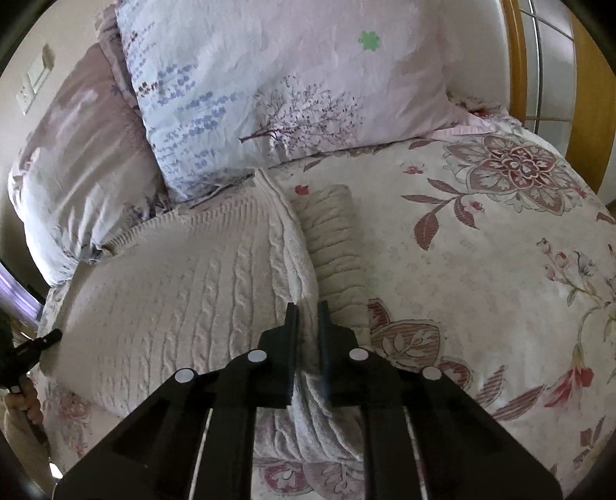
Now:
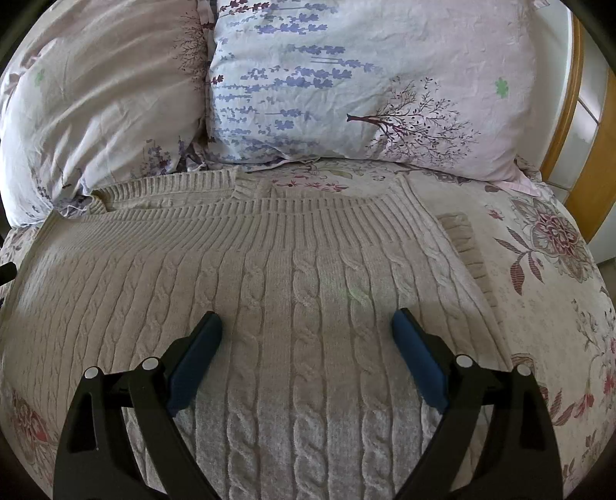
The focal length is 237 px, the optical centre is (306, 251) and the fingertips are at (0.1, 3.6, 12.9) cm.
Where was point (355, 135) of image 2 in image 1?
[253, 151]
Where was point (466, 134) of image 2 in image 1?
[349, 104]
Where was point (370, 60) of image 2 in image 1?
[232, 90]
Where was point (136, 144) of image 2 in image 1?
[117, 207]
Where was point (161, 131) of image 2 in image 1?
[131, 194]
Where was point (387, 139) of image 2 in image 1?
[281, 143]
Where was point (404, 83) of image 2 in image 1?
[267, 93]
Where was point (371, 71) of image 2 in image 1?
[237, 98]
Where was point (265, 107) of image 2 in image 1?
[185, 156]
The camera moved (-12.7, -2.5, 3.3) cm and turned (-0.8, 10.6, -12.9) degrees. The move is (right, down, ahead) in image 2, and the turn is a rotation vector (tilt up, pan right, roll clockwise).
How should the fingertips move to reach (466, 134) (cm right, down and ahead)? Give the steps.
In image 1: (349, 104)
Lens distortion: too large to triangulate
Depth by eye ≈ 18.2 cm
Right of the camera ≈ 16.6 cm
Down from the camera ≈ -12.2 cm
From the fingertips = (right, down, depth) - fingertips = (16.6, -12.2, 18.2) - (0.1, 3.6, 12.9) = (16.5, -15.8, 5.3) cm
Would closing now pinch that exact spot? no
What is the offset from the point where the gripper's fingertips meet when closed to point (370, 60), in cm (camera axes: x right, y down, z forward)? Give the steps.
In image 1: (232, 90)
Lens distortion: too large to triangulate
Depth by eye ≈ 14.8 cm
Right of the camera ≈ 5.5 cm
Down from the camera ≈ -16.4 cm
From the fingertips = (right, down, depth) - fingertips = (5.5, -16.4, 14.8) - (0.1, 3.6, 12.9) = (5.4, -20.0, 1.9) cm
Would closing now pinch that exact spot? no
